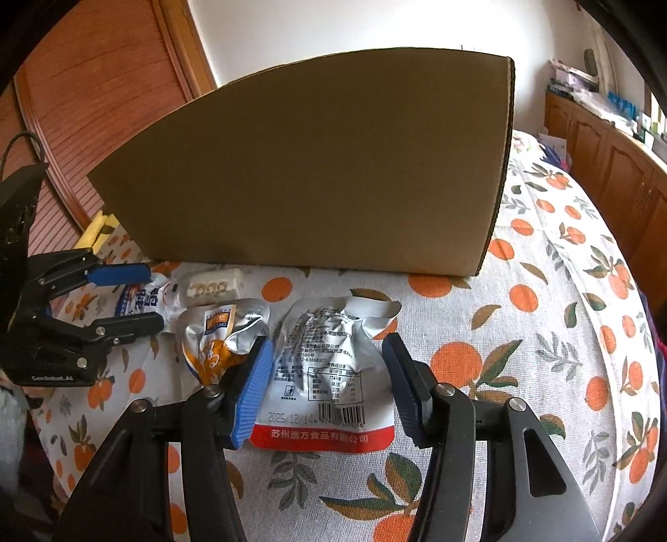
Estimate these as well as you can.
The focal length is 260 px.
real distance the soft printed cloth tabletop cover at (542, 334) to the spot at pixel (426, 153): 11.4 cm
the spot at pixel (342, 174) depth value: 10.6 cm
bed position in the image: bed not found
